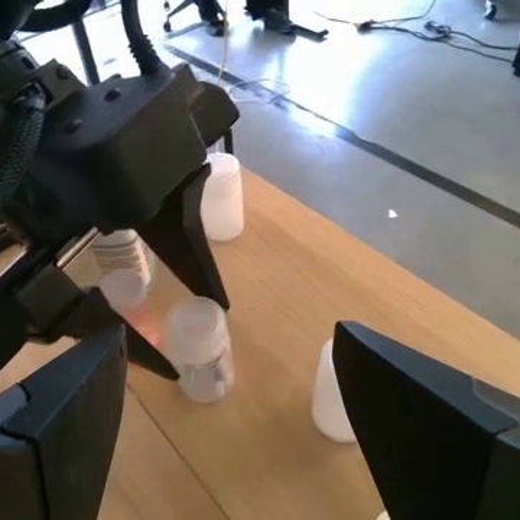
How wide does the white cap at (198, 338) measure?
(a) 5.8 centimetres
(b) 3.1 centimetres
(b) 3.1 centimetres

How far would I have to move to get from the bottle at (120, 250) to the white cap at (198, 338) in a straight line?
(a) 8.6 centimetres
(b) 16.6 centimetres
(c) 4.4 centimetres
(a) 8.6 centimetres

